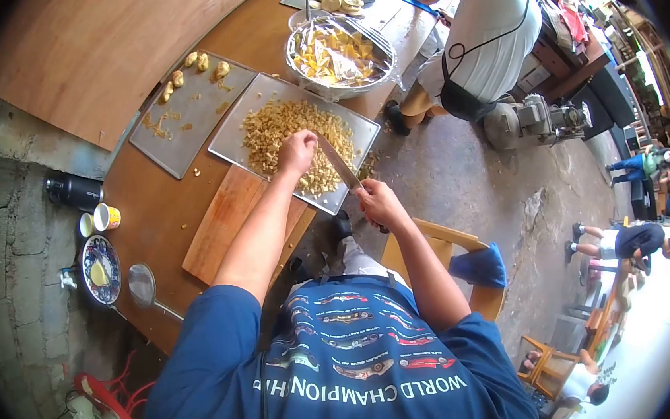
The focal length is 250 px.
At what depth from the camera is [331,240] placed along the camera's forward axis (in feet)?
5.054

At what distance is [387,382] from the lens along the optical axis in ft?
0.672

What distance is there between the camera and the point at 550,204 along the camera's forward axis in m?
1.897

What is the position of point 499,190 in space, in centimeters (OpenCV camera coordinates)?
(136.2, -16.0, 169.4)

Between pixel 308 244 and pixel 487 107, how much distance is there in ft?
4.062

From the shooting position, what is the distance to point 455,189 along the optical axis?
164.8 centimetres

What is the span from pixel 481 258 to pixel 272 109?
97.2 centimetres

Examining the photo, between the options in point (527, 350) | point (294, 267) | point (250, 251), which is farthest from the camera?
point (527, 350)

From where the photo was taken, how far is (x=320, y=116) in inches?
28.71

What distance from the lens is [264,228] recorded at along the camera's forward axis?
1.352 ft

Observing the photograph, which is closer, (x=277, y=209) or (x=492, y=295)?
(x=277, y=209)

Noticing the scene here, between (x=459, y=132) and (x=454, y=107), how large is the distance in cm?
99.4

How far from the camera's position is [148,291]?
23.07 inches

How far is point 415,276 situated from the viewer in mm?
428

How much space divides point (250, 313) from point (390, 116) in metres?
1.612

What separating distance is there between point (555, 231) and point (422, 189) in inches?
76.69

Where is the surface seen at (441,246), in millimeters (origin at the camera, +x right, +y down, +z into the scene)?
(521, 176, 1107)

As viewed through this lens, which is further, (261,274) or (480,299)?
(480,299)

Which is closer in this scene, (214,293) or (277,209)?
(214,293)

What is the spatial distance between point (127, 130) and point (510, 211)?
2.583 meters

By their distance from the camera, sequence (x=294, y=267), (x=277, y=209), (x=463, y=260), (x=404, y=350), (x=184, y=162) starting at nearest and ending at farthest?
1. (x=404, y=350)
2. (x=277, y=209)
3. (x=184, y=162)
4. (x=463, y=260)
5. (x=294, y=267)

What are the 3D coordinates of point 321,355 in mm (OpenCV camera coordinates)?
(-15, 164, 241)

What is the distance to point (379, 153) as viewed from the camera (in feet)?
5.246
